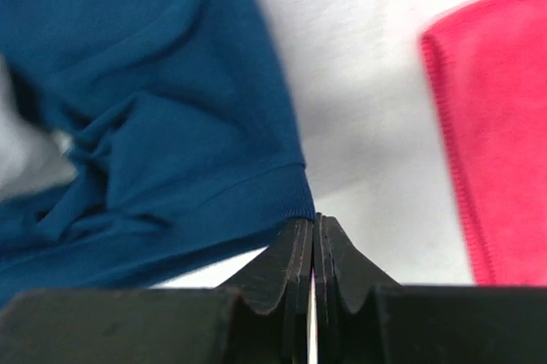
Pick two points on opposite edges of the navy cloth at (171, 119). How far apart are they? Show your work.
True size ~ 12.7 cm
Edges: (37, 119), (293, 119)
Size in the image = 293 - 37 = 256 px
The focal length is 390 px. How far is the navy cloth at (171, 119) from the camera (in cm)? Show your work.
Distance = focal length * true size / size in the image = 390 * 12.7 / 256 = 19.3 cm
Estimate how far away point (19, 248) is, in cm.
19.9
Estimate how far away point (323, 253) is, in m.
0.10
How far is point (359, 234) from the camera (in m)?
0.25
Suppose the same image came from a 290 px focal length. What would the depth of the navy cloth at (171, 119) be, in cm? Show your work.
Distance = focal length * true size / size in the image = 290 * 12.7 / 256 = 14.4 cm
